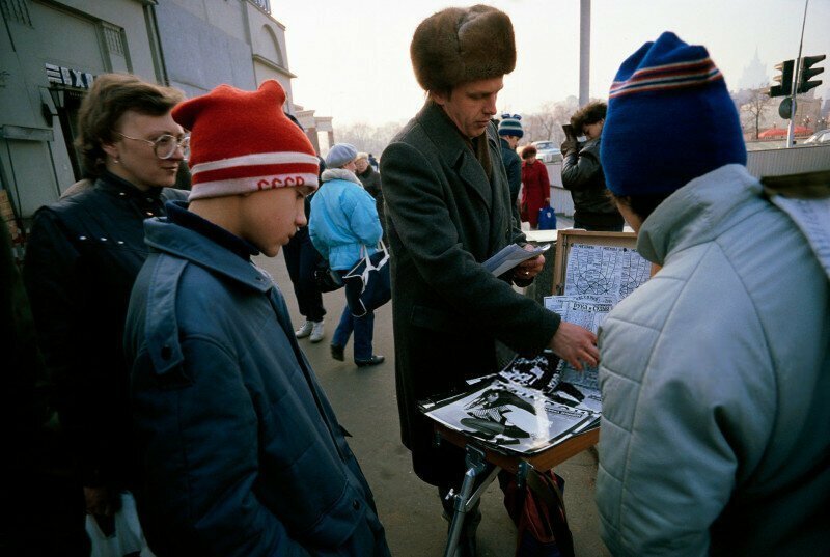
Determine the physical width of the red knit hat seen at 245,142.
0.215 metres
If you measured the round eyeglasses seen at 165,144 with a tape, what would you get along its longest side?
0.159 metres
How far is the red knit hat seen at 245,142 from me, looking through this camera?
0.749 metres
